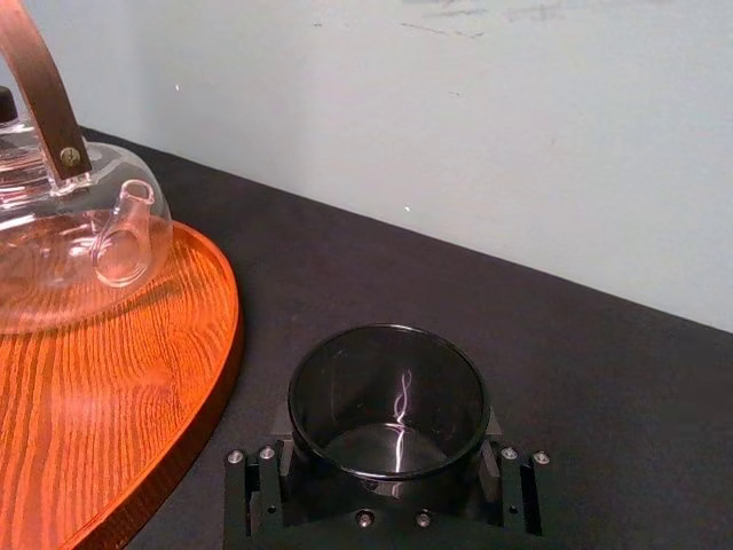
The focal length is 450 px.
Give me the range from the camera to the point at column 26, row 32. I need it in centimeters.
around 20.7 centimeters

Give me the range from the camera to the point at column 455, row 53. I need it in centimeters.
around 29.1 centimeters

The point at column 606, row 135 and the point at column 409, row 532: which is further from the camera?
the point at column 606, row 135

